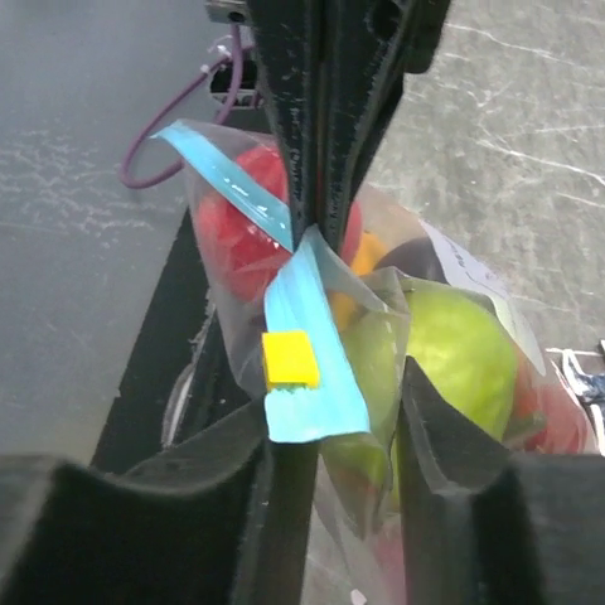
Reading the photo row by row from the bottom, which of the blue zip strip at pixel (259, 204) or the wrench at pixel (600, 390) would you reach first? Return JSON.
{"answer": "the wrench"}
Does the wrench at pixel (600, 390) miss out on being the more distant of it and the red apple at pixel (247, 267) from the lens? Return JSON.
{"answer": "no"}
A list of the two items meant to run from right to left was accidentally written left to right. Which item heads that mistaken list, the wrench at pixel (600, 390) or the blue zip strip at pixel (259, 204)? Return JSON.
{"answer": "the blue zip strip"}
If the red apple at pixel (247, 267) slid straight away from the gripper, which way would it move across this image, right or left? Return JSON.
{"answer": "left"}
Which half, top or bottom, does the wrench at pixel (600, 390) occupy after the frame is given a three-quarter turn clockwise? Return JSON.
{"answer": "top"}
